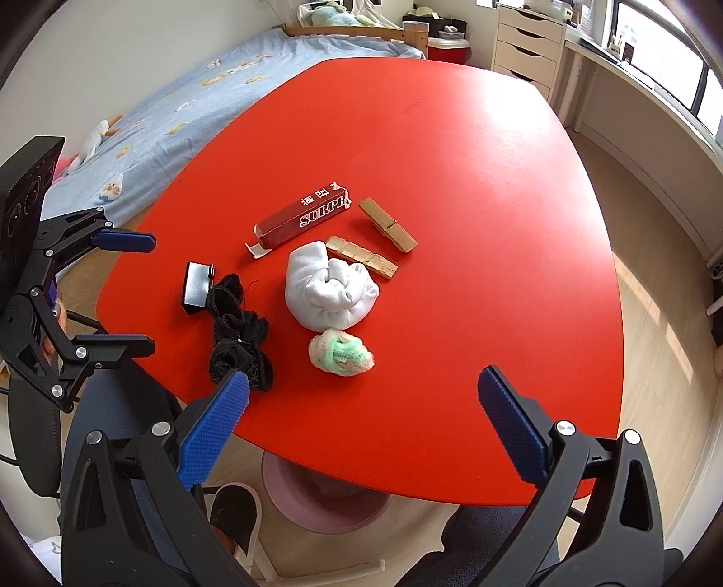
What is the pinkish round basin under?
The pinkish basin is under the red table.

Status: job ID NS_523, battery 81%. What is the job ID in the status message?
The job ID is NS_523.

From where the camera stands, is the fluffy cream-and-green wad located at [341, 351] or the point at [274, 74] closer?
the fluffy cream-and-green wad located at [341, 351]

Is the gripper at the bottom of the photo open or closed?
Open

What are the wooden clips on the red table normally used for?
Hanging up laundry

